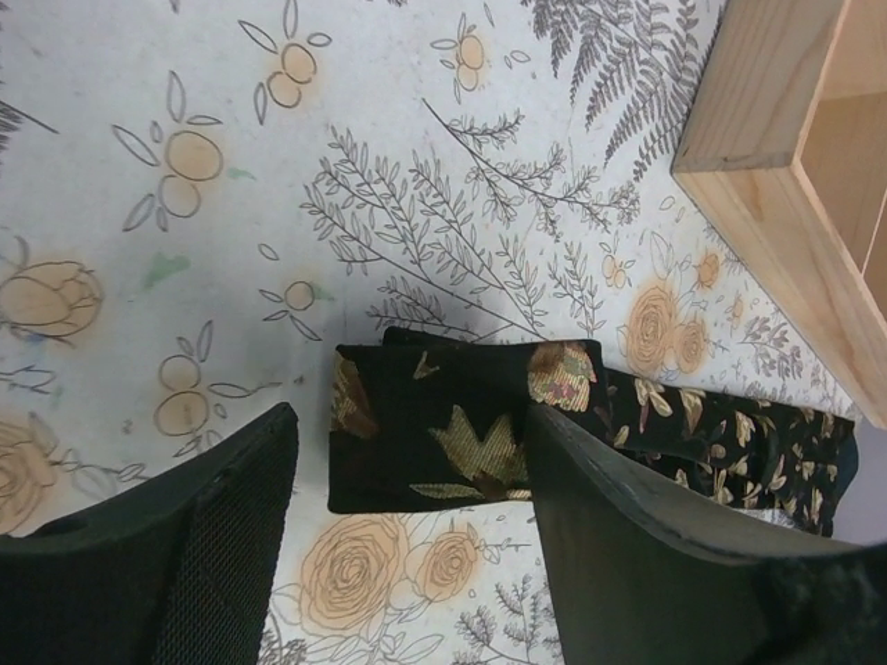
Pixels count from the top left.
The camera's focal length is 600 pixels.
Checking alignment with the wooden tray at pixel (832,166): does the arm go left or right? Right, as far as I can tell.
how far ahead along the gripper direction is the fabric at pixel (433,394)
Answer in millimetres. 7 millimeters or so.
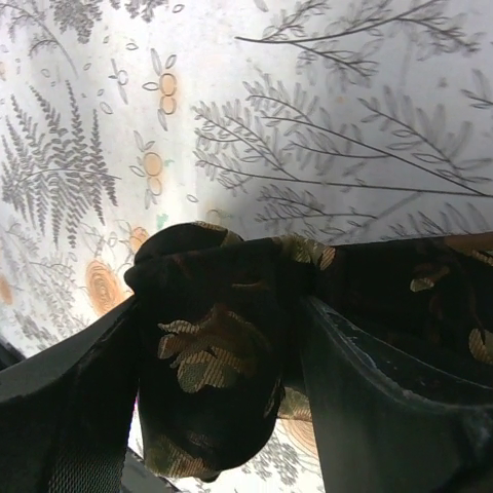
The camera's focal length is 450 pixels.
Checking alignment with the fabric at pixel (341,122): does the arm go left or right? Right, as far as I can tell.
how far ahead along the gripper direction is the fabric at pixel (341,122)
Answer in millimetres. 36 millimeters or so.
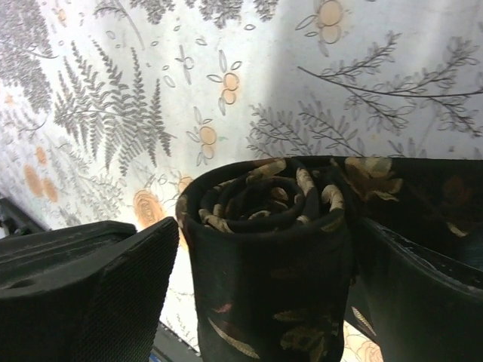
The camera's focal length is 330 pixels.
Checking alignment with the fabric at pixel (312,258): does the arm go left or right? Right, as far as I can tell.
